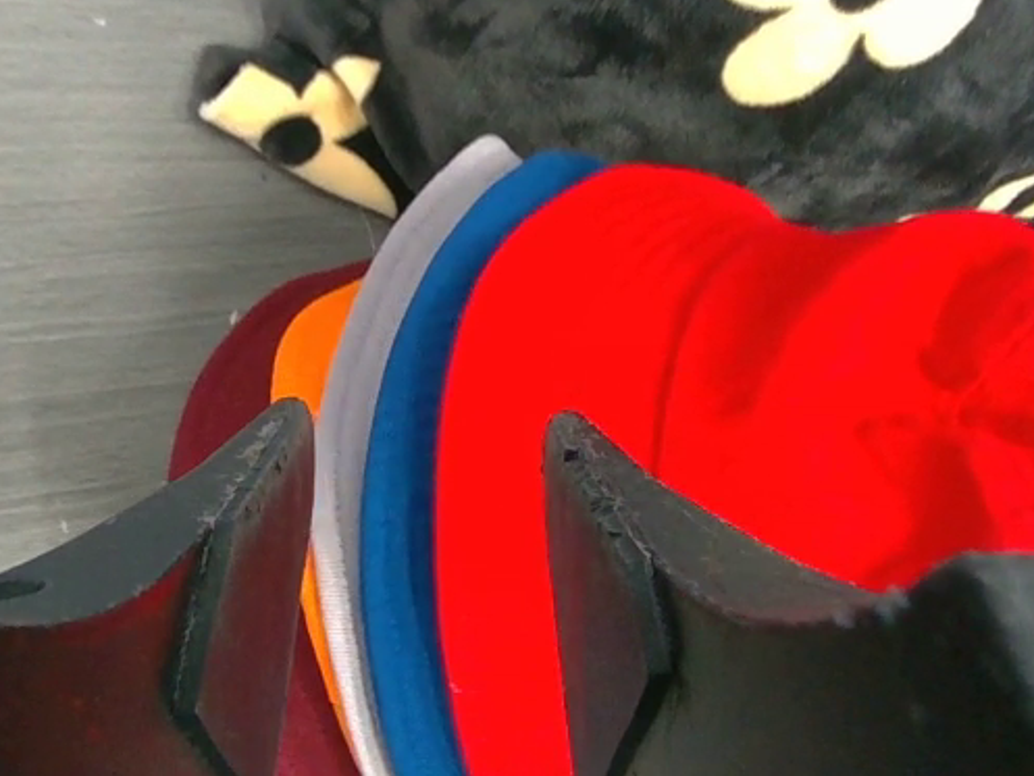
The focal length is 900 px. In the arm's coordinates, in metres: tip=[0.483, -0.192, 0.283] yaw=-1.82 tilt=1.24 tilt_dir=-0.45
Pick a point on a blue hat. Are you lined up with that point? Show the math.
Blue hat: pixel (402, 645)
Where the gripper would land if it went straight down: (105, 531)
Gap right in the image ≈ 0.029 m
Gap up in the image ≈ -0.037 m
Image right, in the arm's axes = (cos(yaw), sin(yaw)) = (cos(-1.82), sin(-1.82)) = (-0.247, -0.969)
Image up, in the arm's axes = (-sin(yaw), cos(yaw)) = (0.969, -0.247)
Move = gap right * image right + gap up * image up = 0.029 * (-0.247, -0.969) + (-0.037) * (0.969, -0.247) = (-0.043, -0.019) m
Target = tip + move = (0.483, -0.192) + (-0.043, -0.019) = (0.440, -0.211) m
Length of the move = sqrt((-0.043)^2 + (-0.019)^2) = 0.047 m
Lined up (within 0.02 m)? 0.047 >= 0.02, so no
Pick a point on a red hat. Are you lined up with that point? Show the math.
Red hat: pixel (899, 392)
Where the gripper would land if it went straight down: (105, 531)
Gap right in the image ≈ 0.123 m
Gap up in the image ≈ 0.018 m
Image right, in the arm's axes = (cos(yaw), sin(yaw)) = (cos(-1.82), sin(-1.82)) = (-0.247, -0.969)
Image up, in the arm's axes = (-sin(yaw), cos(yaw)) = (0.969, -0.247)
Move = gap right * image right + gap up * image up = 0.123 * (-0.247, -0.969) + 0.018 * (0.969, -0.247) = (-0.013, -0.124) m
Target = tip + move = (0.483, -0.192) + (-0.013, -0.124) = (0.470, -0.316) m
Length of the move = sqrt((-0.013)^2 + (-0.124)^2) = 0.125 m
Lined up (within 0.02 m)? 0.125 >= 0.02, so no
